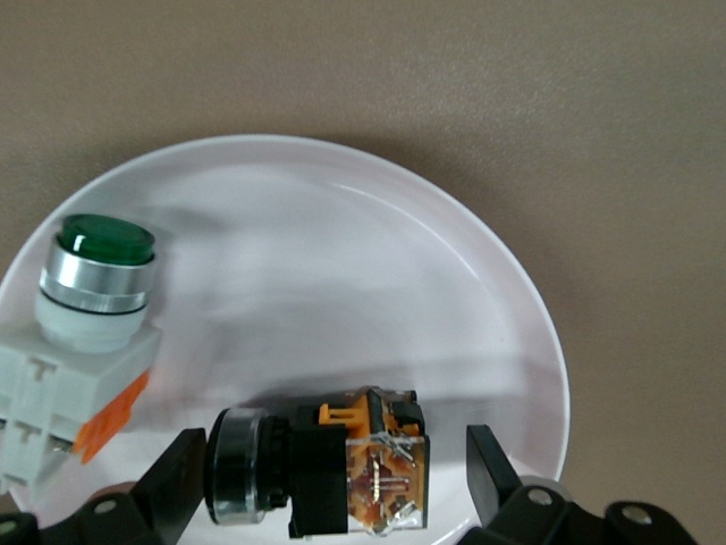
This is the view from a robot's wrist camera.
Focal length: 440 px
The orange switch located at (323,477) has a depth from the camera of 13.1 cm.
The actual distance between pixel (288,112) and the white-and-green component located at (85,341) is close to 8.6 cm.
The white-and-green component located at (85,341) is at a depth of 11.9 cm.
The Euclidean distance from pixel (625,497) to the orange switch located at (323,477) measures 11.9 cm.
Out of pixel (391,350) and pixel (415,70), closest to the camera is pixel (415,70).
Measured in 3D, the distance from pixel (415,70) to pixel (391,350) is 8.8 cm.
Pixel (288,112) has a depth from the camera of 13.1 cm.
